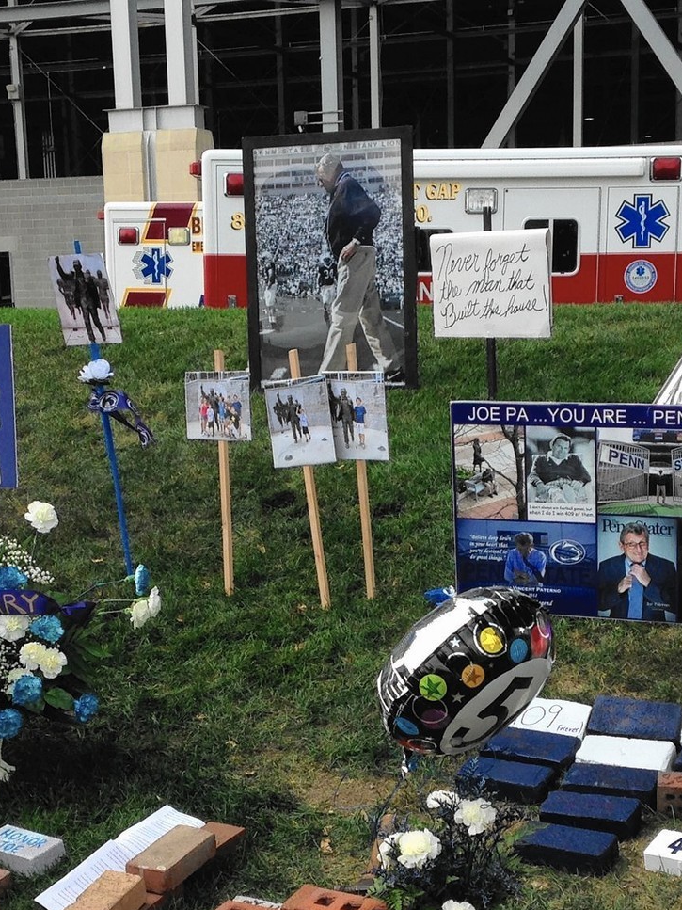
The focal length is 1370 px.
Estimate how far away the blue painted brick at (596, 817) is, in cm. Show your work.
Edges: (542, 802), (640, 824)
Real span ≈ 35.6 cm
Apparent span = √((640 − 542)² + (824 − 802)²) = 100 px
Depth = focal length × real span / apparent span = 1370 × 35.6 / 100 = 487.7 cm
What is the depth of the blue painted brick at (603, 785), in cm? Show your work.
Edges: (565, 772), (656, 790)
Real span ≈ 34.1 cm
Apparent span = √((656 − 565)² + (790 − 772)²) = 93 px
Depth = focal length × real span / apparent span = 1370 × 34.1 / 93 = 502.3 cm
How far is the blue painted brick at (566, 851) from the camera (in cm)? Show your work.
Edges: (517, 842), (616, 857)
Real span ≈ 33.4 cm
Apparent span = √((616 − 517)² + (857 − 842)²) = 100 px
Depth = focal length × real span / apparent span = 1370 × 33.4 / 100 = 457.6 cm
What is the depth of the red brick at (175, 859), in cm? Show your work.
Edges: (141, 879), (210, 826)
Real span ≈ 28.6 cm
Apparent span = √((210 − 141)² + (879 − 826)²) = 87 px
Depth = focal length × real span / apparent span = 1370 × 28.6 / 87 = 450.4 cm
